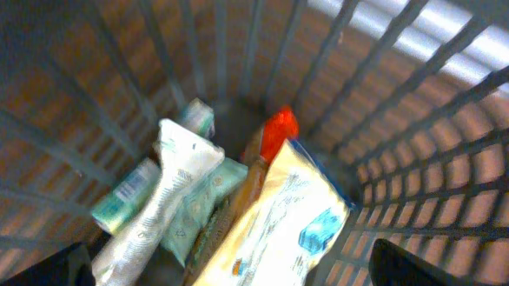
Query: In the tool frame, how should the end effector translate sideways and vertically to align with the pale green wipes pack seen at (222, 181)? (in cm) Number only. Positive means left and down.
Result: 1.0, 8.3
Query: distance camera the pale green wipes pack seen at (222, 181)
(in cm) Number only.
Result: 30.1
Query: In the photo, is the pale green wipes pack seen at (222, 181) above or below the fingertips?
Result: above
